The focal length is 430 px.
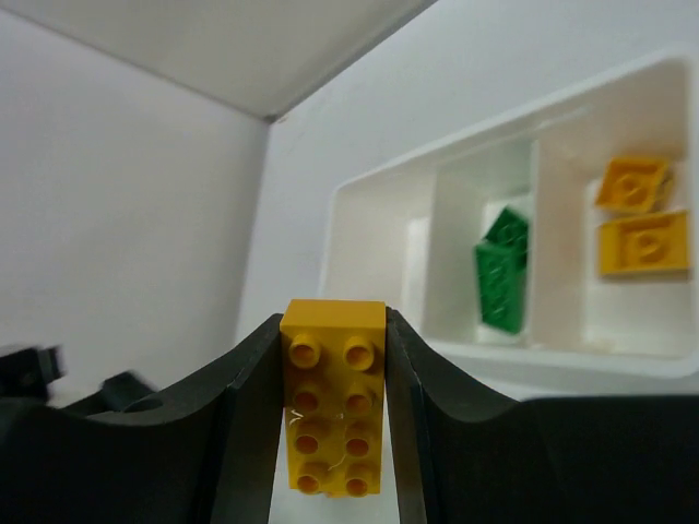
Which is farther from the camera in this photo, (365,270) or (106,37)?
(106,37)

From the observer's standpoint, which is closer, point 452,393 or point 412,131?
point 452,393

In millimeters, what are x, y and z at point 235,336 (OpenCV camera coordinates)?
(-214, 132, 793)

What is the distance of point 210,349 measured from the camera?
830 millimetres

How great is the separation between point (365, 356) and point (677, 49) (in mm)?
189

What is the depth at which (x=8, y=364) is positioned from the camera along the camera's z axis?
10.65 inches

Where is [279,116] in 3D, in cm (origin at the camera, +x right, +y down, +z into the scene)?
(-14.5, -29.7, 85.8)

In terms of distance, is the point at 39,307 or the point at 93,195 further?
the point at 93,195

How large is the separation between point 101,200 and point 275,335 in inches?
29.50

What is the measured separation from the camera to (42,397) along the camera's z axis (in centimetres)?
28.3

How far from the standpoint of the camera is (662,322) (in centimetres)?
24.5

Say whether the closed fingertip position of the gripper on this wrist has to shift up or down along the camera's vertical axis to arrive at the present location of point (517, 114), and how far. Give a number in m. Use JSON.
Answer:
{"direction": "up", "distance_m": 0.106}

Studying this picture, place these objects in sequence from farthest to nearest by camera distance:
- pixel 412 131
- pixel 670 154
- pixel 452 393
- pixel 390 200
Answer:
1. pixel 412 131
2. pixel 390 200
3. pixel 670 154
4. pixel 452 393

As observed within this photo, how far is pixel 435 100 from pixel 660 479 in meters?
0.466

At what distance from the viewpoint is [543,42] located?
353 millimetres

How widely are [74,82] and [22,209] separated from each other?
0.232 metres

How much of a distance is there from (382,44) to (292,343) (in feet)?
1.777

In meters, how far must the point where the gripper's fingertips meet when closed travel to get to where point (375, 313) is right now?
0.023

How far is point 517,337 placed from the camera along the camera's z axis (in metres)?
0.315

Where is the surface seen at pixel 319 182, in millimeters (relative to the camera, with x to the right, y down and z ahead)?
(-47, -121, 633)

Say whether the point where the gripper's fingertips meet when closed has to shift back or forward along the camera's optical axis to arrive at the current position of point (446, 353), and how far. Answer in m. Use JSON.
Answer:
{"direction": "forward", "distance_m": 0.107}

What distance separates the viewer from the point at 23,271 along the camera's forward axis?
2.186 ft

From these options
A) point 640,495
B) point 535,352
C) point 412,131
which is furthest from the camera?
point 412,131

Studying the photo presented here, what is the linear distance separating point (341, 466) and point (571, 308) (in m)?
0.198

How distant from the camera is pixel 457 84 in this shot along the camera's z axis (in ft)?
1.408

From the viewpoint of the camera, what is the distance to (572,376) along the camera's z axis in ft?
0.929

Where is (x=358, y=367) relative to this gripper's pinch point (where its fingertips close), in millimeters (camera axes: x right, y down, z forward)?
(7, 9, -28)
